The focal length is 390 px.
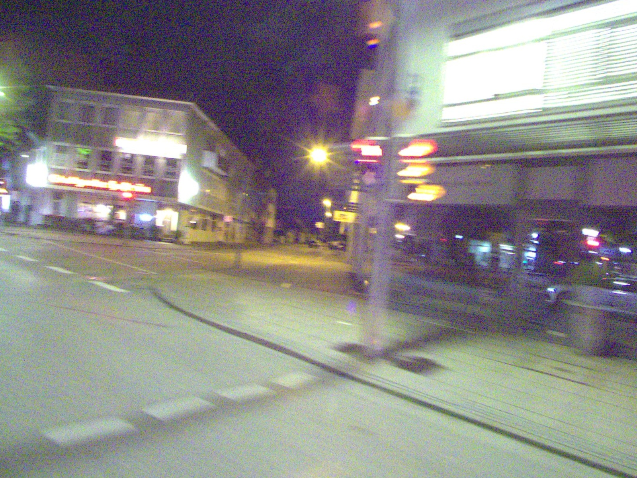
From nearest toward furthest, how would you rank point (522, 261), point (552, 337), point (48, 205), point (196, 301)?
1. point (552, 337)
2. point (522, 261)
3. point (196, 301)
4. point (48, 205)

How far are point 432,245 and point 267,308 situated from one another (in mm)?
9631

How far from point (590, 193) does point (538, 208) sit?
0.89m

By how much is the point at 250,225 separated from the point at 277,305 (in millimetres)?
51717

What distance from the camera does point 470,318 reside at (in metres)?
8.13

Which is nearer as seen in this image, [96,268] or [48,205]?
[96,268]

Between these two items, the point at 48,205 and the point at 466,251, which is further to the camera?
the point at 48,205

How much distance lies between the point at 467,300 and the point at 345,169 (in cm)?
501

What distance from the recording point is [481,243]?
13762 mm

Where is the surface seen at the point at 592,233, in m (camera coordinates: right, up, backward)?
(11.54, 0.22, -15.79)

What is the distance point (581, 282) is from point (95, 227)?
3177 cm

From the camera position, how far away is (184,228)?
3311cm

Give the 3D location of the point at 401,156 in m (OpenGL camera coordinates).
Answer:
(1.12, 1.06, -5.23)

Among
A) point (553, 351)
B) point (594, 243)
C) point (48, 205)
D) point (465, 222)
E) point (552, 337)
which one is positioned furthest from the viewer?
point (48, 205)

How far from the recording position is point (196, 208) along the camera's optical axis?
112 ft

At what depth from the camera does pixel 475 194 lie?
8.29m

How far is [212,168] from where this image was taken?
35.5m

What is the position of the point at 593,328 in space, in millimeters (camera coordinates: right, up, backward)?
(4621, -1450, -6265)

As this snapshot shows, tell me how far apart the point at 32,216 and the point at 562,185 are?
44433 millimetres

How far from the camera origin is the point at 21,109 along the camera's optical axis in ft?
92.6

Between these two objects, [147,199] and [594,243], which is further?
[147,199]

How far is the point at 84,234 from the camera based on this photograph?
30.1m

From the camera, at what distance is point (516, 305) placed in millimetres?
7428
